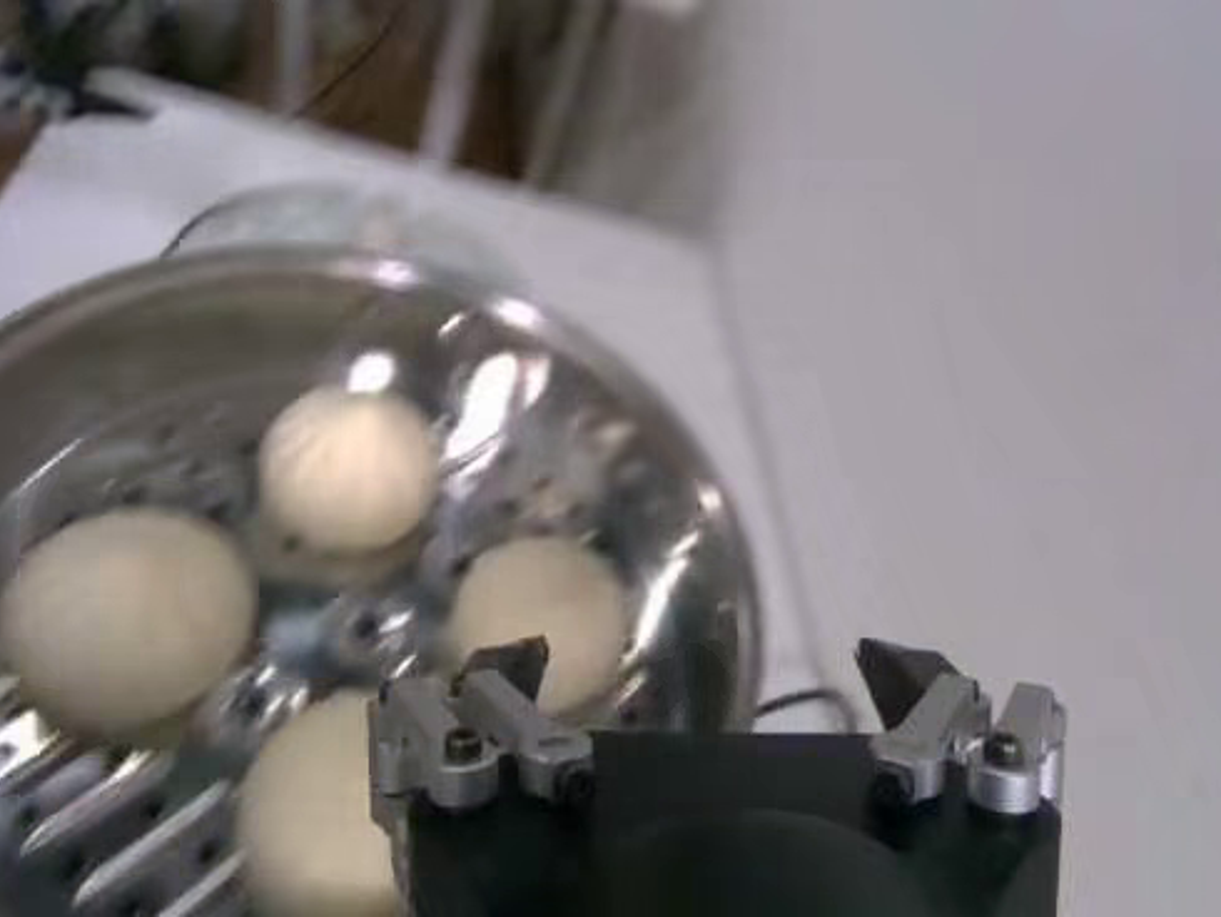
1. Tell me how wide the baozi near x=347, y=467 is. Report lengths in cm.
about 7.2 centimeters
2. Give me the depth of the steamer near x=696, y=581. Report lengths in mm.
about 351 millimeters
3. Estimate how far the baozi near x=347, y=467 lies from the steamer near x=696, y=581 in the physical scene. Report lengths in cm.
about 15.4 centimeters
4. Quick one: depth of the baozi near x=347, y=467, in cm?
about 33.7 centimeters
